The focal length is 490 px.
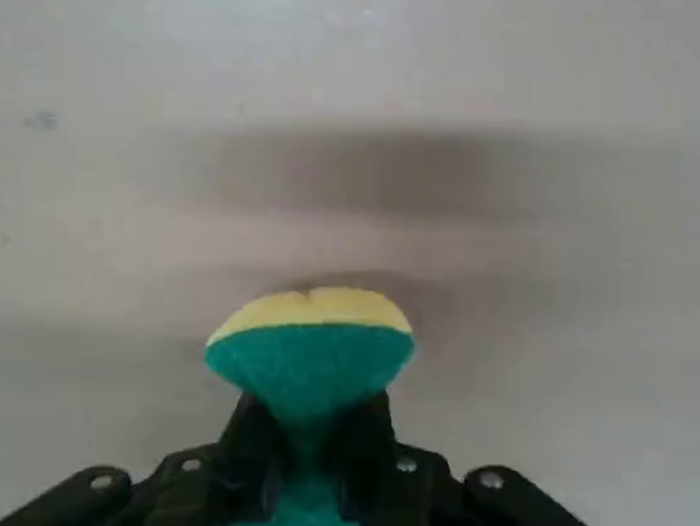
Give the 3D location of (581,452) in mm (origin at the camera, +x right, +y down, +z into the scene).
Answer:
(105, 86, 219)

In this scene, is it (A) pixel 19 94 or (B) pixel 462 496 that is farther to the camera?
(A) pixel 19 94

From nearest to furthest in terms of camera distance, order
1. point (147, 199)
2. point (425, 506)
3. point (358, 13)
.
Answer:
1. point (425, 506)
2. point (358, 13)
3. point (147, 199)

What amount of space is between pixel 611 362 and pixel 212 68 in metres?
0.20

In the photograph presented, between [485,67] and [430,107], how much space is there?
0.02 meters

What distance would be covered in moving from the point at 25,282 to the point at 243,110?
0.12 meters

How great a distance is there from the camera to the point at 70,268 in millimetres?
193

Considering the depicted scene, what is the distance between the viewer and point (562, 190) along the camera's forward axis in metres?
0.18

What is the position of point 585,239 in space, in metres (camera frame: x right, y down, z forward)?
(0.090, -0.009, 0.184)

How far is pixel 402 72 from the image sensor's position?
0.17m

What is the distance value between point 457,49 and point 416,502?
139 mm

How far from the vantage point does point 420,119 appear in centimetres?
17.0

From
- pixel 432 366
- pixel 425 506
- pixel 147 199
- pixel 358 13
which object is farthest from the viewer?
pixel 432 366

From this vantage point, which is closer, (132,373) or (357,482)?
(357,482)

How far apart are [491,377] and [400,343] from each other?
8.9cm

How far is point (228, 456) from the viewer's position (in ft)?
0.35

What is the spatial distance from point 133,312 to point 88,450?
0.08m

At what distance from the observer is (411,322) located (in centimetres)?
19.8

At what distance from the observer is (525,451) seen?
0.22 meters

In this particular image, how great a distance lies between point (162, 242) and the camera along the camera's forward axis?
18.8 cm

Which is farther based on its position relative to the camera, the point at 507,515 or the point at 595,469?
the point at 595,469

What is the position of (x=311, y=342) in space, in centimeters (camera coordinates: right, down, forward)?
(-1.0, 2.1, 13.2)

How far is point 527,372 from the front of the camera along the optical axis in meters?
0.20
